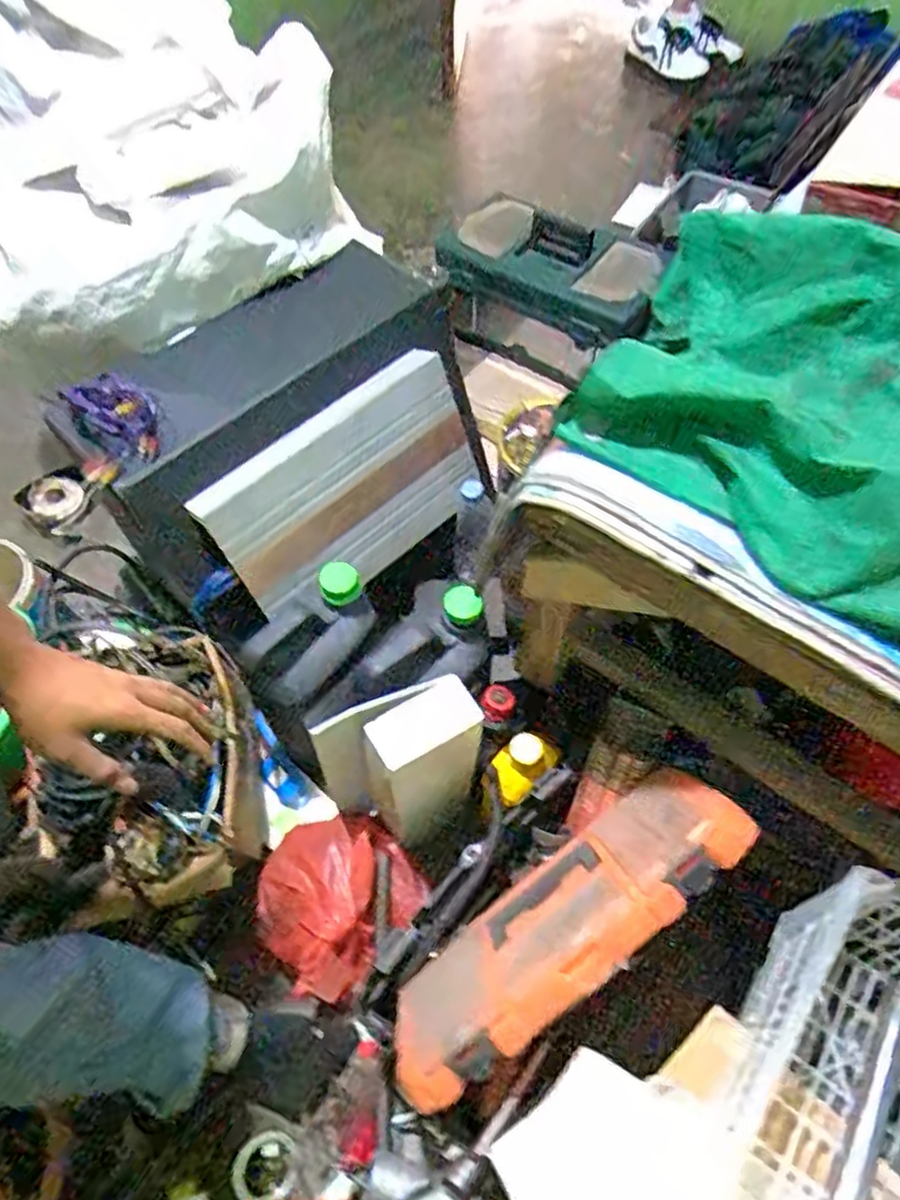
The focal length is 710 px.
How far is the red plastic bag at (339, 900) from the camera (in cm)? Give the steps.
Edges: (404, 851), (294, 994)
Physical size ≈ 23.4 cm
Apparent size = √((404 - 294)² + (994 - 851)²) = 180 px
Depth = focal length · physical size / apparent size = 710 · 23.4 / 180 = 92.3 cm
